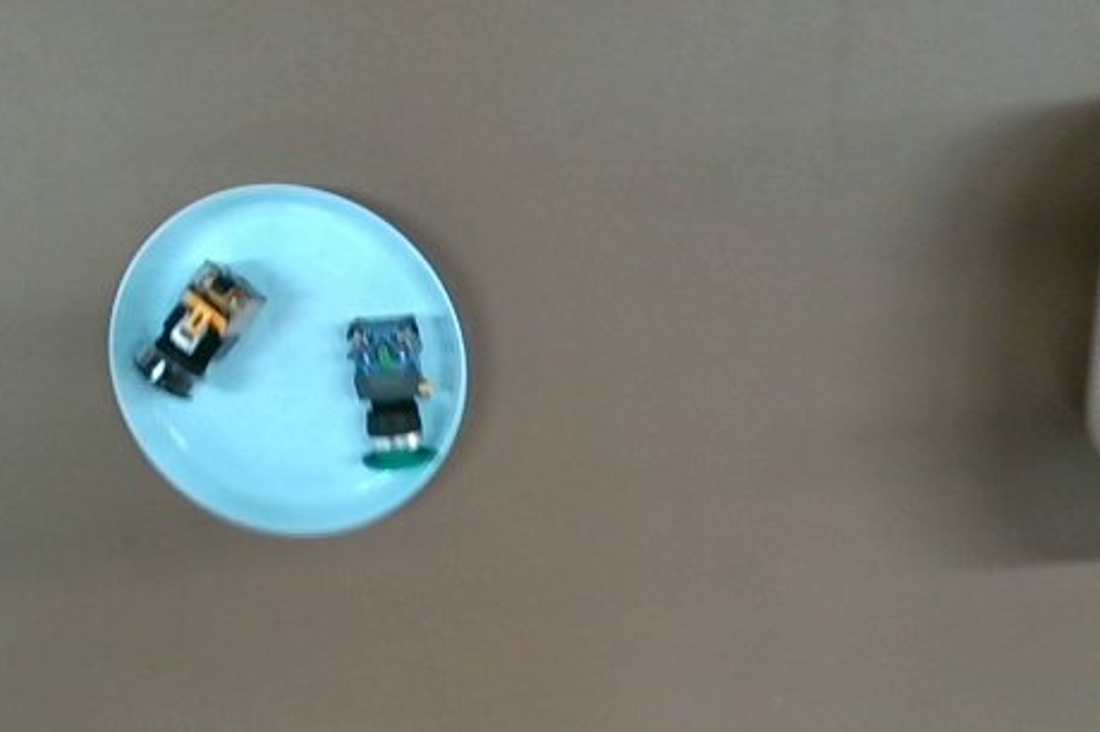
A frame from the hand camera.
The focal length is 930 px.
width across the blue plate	18.6cm
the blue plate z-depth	51.7cm
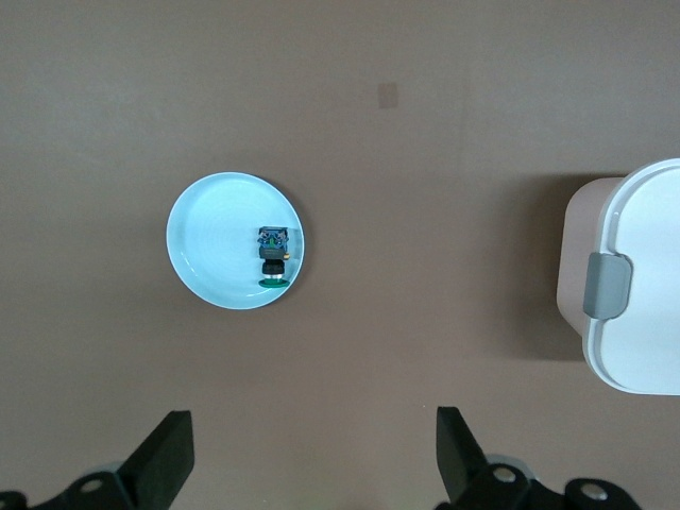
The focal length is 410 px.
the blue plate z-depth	55.6cm
